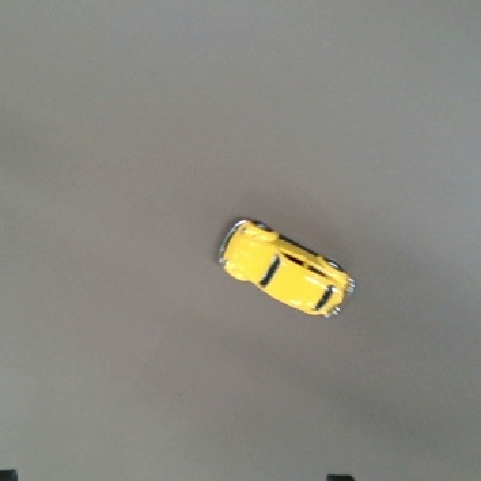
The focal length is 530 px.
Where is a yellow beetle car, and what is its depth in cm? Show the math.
Position in the image: (294, 275)
Opposite edges: (224, 237), (344, 301)
Size in pixels = √((344 − 224)² + (301 − 237)²) = 136 px
Physical size ≈ 11.2 cm
Distance = focal length × physical size ÷ size in pixels = 530 × 11.2 ÷ 136 = 43.6 cm
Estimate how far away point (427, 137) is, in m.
0.391
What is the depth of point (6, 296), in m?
0.477
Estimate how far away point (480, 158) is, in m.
0.394
